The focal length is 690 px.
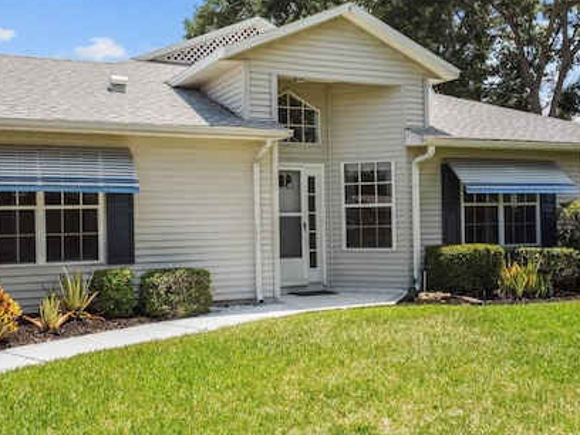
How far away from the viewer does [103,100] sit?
11.0 metres

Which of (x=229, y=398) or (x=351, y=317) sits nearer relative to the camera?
(x=229, y=398)

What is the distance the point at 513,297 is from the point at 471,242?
1729mm

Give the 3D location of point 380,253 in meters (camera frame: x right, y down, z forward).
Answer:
(1.61, 0.65, 12.46)

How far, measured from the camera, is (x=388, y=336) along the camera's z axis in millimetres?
7958

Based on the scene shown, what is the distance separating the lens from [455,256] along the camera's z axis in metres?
11.8

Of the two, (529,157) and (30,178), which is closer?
(30,178)

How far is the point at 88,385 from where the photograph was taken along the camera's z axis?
233 inches

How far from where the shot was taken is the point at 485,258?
11839mm

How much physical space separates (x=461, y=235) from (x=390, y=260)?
1498 mm

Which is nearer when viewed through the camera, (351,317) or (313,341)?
(313,341)

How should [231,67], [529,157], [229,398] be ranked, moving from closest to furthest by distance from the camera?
[229,398] → [231,67] → [529,157]

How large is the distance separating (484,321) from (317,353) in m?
2.90

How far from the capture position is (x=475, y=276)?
11827 millimetres

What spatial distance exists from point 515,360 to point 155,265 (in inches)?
218

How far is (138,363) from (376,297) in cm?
574

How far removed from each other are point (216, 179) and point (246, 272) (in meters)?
1.57

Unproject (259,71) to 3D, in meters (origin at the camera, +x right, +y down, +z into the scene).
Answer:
(-0.50, -2.39, 11.29)

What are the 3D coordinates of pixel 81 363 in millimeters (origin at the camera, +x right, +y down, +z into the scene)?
(-2058, 1440, 6765)

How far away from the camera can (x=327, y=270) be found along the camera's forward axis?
1273 cm

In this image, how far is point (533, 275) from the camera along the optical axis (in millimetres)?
11776

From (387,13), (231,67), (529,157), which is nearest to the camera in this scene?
(231,67)

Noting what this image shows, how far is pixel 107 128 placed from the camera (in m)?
9.64
